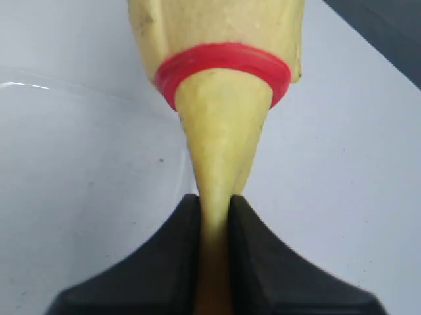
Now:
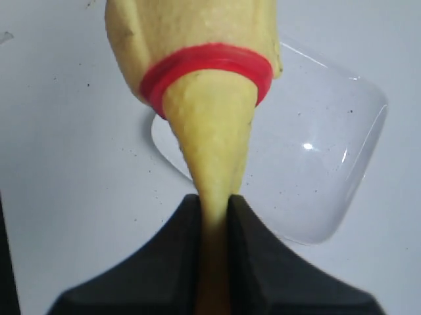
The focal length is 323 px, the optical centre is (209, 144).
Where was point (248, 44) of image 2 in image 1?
moved
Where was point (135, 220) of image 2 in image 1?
out of view
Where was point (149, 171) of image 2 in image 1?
out of view
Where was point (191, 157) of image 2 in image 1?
moved
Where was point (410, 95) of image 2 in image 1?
hidden
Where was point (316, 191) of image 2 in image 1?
hidden
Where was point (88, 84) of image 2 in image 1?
out of view
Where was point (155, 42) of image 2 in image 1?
moved
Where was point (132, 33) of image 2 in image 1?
moved
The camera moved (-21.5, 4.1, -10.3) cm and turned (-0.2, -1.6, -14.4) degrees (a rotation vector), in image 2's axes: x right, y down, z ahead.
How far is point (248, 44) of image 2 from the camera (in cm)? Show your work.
Same point in image 1: it moved, so can't triangulate
Depth ~ 12.0 cm
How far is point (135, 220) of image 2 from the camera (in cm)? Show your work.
Same point in image 1: out of view, so can't triangulate
Depth ~ 32.6 cm
